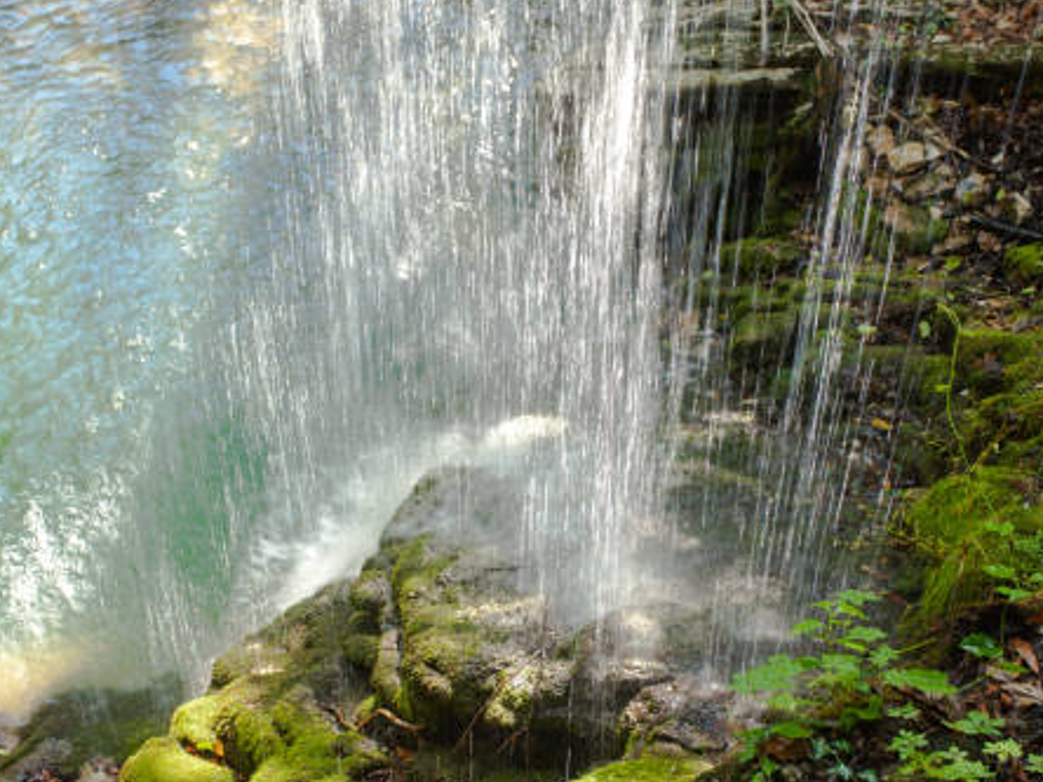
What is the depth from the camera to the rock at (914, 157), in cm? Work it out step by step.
Edge pixels: (887, 167), (938, 148)
Actual size across the view ~ 38.4 cm
Size in pixels = sqrt((938 - 887)**2 + (167 - 148)**2) = 54 px
Focal length ~ 810 px
Distance from the camera = focal length * actual size / size in pixels = 810 * 38.4 / 54 = 576.0 cm
